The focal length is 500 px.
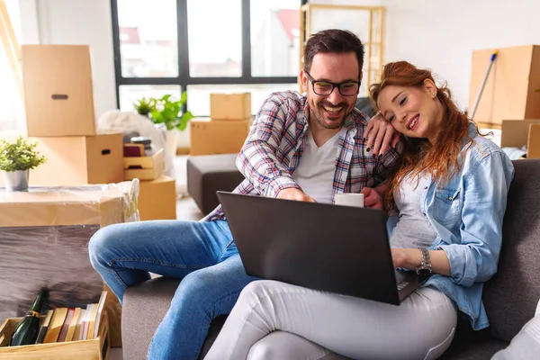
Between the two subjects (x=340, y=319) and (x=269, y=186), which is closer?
(x=340, y=319)

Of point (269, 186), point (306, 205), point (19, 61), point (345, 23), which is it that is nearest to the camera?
point (306, 205)

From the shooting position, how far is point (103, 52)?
594 cm

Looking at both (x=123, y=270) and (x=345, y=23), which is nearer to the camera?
(x=123, y=270)

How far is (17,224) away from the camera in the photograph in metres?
1.65

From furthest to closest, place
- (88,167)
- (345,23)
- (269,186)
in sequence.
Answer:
(345,23)
(88,167)
(269,186)

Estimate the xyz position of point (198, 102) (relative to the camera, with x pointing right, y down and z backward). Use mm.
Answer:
(-949, -1032, -6602)

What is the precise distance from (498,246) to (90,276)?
134cm

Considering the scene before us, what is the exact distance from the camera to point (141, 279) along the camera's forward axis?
151cm

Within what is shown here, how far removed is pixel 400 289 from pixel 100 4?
5769mm

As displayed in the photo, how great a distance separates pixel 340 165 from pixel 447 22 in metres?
3.87

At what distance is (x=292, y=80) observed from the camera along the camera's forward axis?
6719mm

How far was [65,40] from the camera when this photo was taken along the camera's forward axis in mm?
5691

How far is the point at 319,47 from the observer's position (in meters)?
1.46

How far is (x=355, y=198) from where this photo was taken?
3.46ft

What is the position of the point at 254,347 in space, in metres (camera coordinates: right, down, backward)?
(-0.03, 0.34, -1.02)

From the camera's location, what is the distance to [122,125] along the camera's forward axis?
3.50 m

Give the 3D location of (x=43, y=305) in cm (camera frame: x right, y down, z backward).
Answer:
(-80, 44, -175)

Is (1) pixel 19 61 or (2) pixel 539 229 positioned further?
(1) pixel 19 61

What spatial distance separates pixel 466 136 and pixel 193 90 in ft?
18.3

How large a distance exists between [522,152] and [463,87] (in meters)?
2.53

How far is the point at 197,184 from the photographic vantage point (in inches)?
124

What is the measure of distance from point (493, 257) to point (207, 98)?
5797mm
